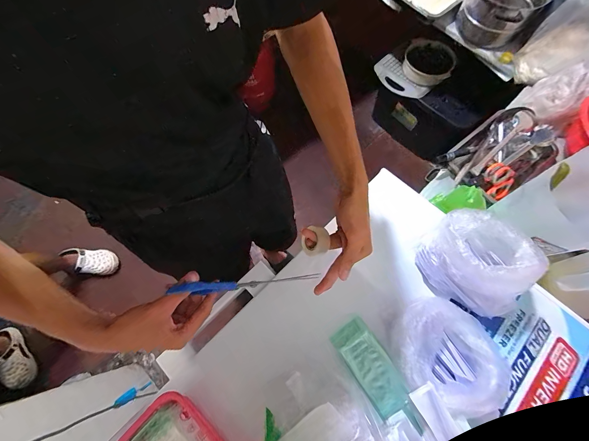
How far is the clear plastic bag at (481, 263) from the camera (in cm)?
45.3
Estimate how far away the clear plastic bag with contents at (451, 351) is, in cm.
43.0
